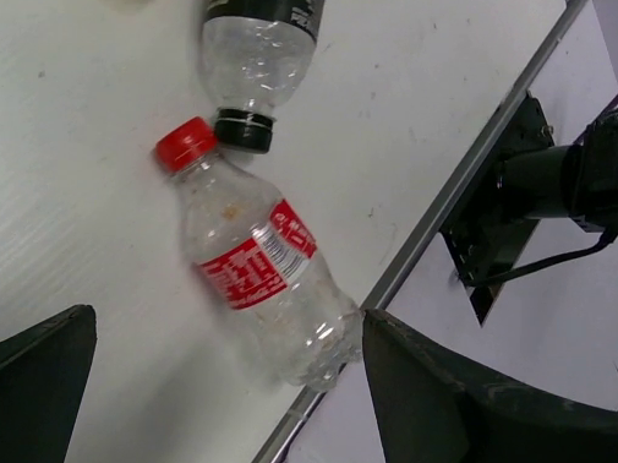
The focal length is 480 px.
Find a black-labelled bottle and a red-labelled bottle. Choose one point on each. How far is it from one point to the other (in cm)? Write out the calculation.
Black-labelled bottle: pixel (266, 26), depth ≈ 22.8 cm
Red-labelled bottle: pixel (261, 265), depth ≈ 23.5 cm
Offset across the image ≈ 11.4 cm
Depth offset = 23.5 − 22.8 = 0.7 cm
Straight-line distance = √(offset across the image² + depth offset²) = √(11.4² + 0.7²) = 11.4 cm
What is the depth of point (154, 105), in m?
0.257
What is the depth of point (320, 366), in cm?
26.2
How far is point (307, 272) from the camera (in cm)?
24.6
